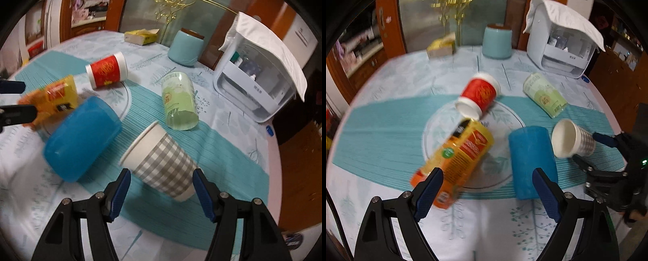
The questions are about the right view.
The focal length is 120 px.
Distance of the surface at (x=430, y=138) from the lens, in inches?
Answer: about 8.5 inches
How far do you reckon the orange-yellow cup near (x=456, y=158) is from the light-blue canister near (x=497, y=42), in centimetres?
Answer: about 40.9 centimetres
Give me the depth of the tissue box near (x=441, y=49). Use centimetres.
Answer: about 36.3 centimetres
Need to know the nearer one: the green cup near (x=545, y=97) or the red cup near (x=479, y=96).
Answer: the red cup
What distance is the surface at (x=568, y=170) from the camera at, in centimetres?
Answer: about 20.1 centimetres
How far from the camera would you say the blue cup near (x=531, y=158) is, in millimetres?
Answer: about 152 millimetres
